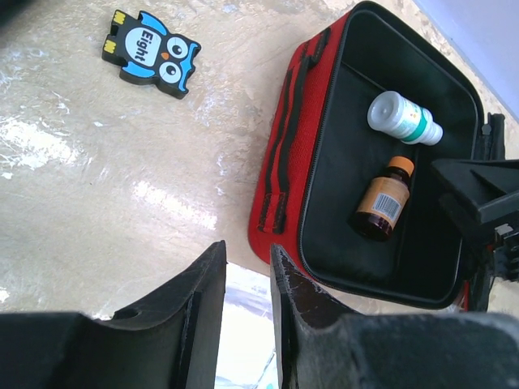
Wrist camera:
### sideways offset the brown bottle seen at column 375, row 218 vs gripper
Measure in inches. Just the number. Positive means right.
+5.0

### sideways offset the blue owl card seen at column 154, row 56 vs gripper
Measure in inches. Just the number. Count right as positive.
-3.1

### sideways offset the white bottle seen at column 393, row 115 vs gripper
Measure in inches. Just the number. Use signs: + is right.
+6.0

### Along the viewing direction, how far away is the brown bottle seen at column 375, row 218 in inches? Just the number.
13.3

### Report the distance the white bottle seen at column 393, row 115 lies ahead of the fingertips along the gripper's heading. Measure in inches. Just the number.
8.6

